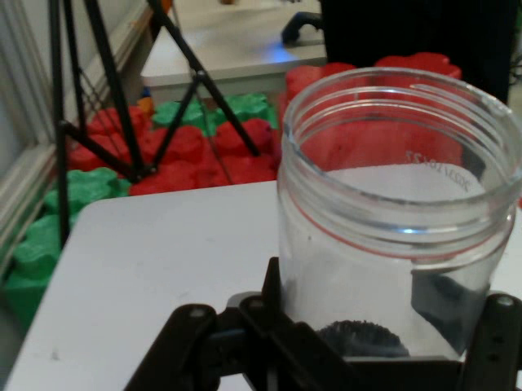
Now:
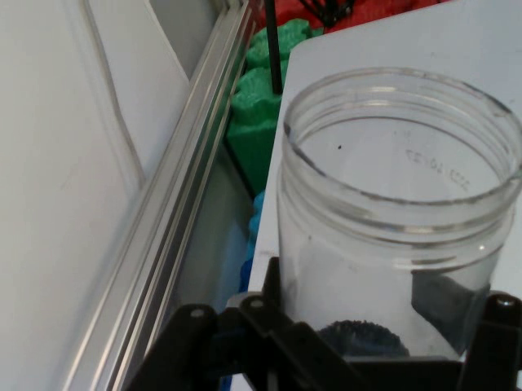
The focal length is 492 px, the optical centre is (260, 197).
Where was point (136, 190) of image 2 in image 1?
out of view
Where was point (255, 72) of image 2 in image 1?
[49, 221]
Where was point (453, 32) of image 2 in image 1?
[233, 217]
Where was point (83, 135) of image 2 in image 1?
out of view
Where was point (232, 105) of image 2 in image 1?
[13, 255]
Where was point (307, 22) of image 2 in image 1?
[115, 173]
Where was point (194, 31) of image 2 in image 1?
out of view
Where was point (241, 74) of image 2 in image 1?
[34, 220]
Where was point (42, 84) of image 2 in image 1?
out of view
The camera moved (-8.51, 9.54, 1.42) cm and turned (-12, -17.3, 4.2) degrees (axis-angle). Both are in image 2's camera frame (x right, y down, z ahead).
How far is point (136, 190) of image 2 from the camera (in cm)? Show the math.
In image 1: out of view, so can't triangulate
Depth ~ 65.6 cm
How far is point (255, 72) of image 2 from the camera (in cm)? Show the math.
In image 1: (49, 221)
Lens distortion: small
Without the rotation = (49, 221) rotated by (12, 17.3, -4.2) degrees = (207, 128)
Shift in y = 128 - 72 = 56 px
Pixels from centre = 128 - 197 = -69 px
Depth = (focal length * move down - pixels from centre * move ahead) / shift = (492 * 9.54 - (-69) * 1.42) / 56 = (4693.68 - (-97.98)) / 56 = 4791.66 / 56 = 85.6 cm
